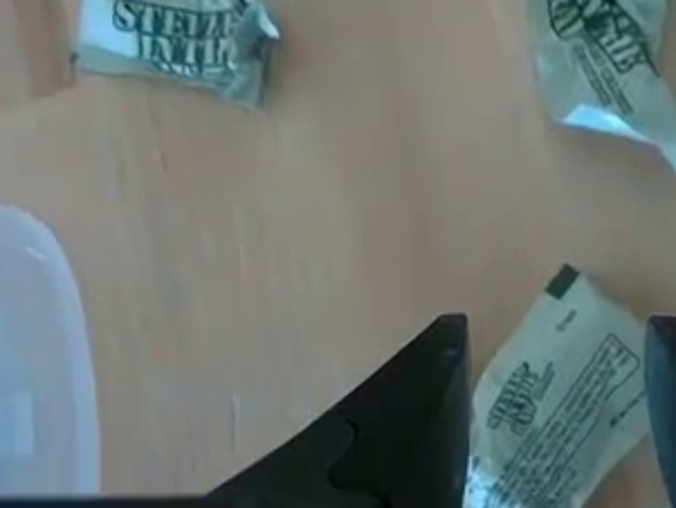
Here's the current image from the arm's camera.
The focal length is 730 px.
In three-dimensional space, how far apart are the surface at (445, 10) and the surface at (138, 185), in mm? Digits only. 73
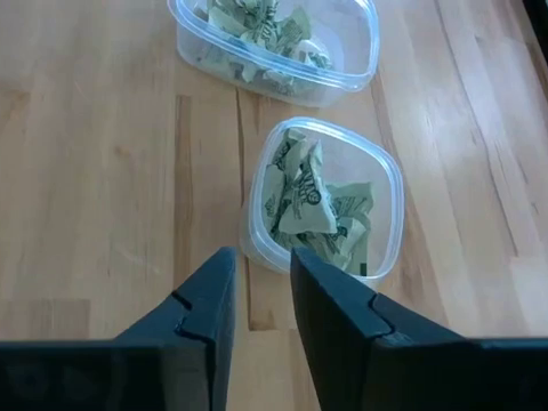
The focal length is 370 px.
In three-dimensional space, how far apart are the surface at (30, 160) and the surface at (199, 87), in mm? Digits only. 118
